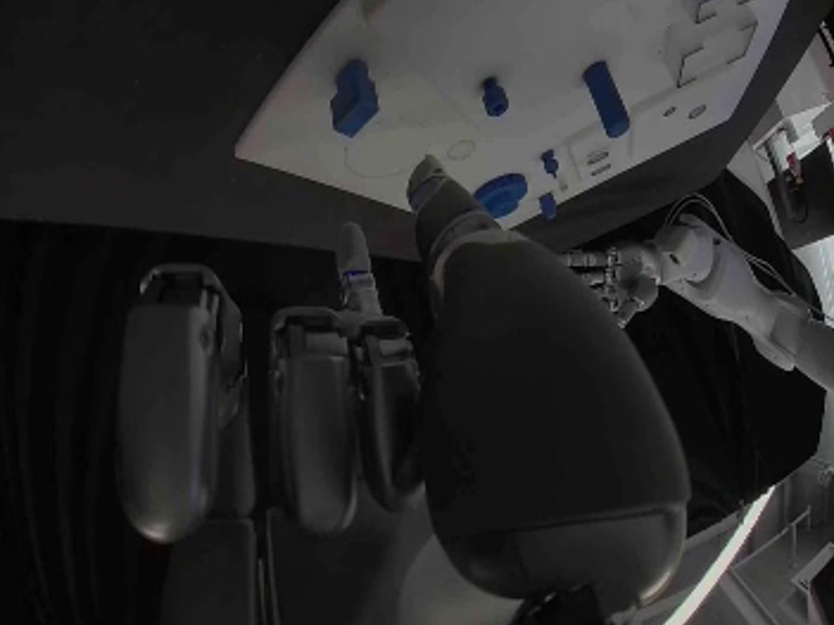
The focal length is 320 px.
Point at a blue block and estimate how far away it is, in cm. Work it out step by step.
Location: (355, 100)
Endpoints: (347, 63), (358, 131)
Size in the image = sqrt((358 - 347)^2 + (131 - 63)^2) = 69 px
Physical size ≈ 2.9 cm
Depth = focal length * physical size / size in the image = 320 * 2.9 / 69 = 13.4 cm
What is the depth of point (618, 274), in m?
0.483
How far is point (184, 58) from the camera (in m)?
0.108
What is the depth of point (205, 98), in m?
0.132
